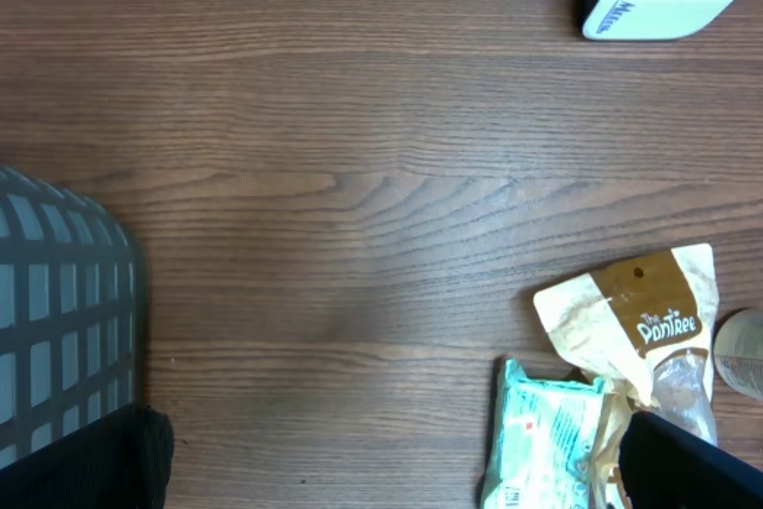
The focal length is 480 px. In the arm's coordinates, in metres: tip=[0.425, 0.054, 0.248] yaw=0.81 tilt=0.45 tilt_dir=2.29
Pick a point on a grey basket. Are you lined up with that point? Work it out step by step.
Grey basket: at (32, 285)
Going straight down, the gripper lands at: (375, 309)
Error right in the image ≈ -0.145 m
Error up in the image ≈ 0.023 m
Image right, in the arm's axes = (cos(yaw), sin(yaw)) = (cos(0.81), sin(0.81)) = (0.689, 0.724)
Image up, in the arm's axes = (-sin(yaw), cos(yaw)) = (-0.724, 0.689)
Move = error right × image right + error up × image up = -0.145 × (0.689, 0.724) + 0.023 × (-0.724, 0.689) = (-0.117, -0.089) m
New position = tip + move = (0.425, 0.054) + (-0.117, -0.089) = (0.308, -0.035) m
Length of the move = √((-0.117)² + (-0.089)²) = 0.147 m
Lined up (within 0.02 m)? 0.147 ≥ 0.02, so no
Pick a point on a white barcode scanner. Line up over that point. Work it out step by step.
White barcode scanner: at (611, 28)
Going straight down, the gripper lands at: (375, 309)
Error right in the image ≈ 0.163 m
Error up in the image ≈ 0.198 m
Image right, in the arm's axes = (cos(yaw), sin(yaw)) = (cos(0.81), sin(0.81)) = (0.689, 0.724)
Image up, in the arm's axes = (-sin(yaw), cos(yaw)) = (-0.724, 0.689)
Move = error right × image right + error up × image up = 0.163 × (0.689, 0.724) + 0.198 × (-0.724, 0.689) = (-0.031, 0.254) m
New position = tip + move = (0.425, 0.054) + (-0.031, 0.254) = (0.394, 0.308) m
Length of the move = √((-0.031)² + 0.254²) = 0.256 m
Lined up before the move (within 0.02 m)? 0.256 ≥ 0.02, so no
